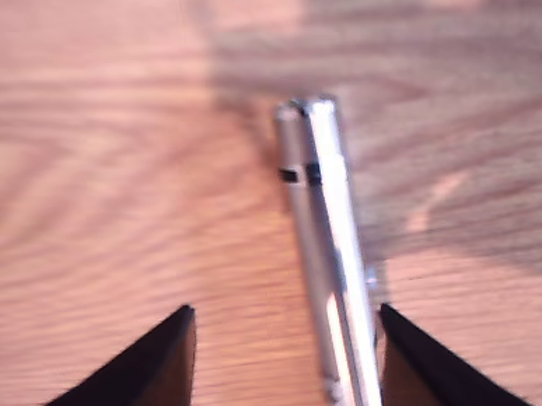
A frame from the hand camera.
the laser pointer at 335,322 ↔ the point at 221,214 distance: 4.3 centimetres
the point at 210,402 or the laser pointer at 335,322 nearer camera: the laser pointer at 335,322
the point at 478,154 depth estimate: 15.2 centimetres
distance camera to the point at 30,144: 19.1 centimetres
camera depth of the point at 314,39: 15.7 centimetres
the point at 503,280 / the point at 314,39 distance: 7.6 centimetres
direct distance the point at 478,154–the point at 210,402: 10.8 centimetres
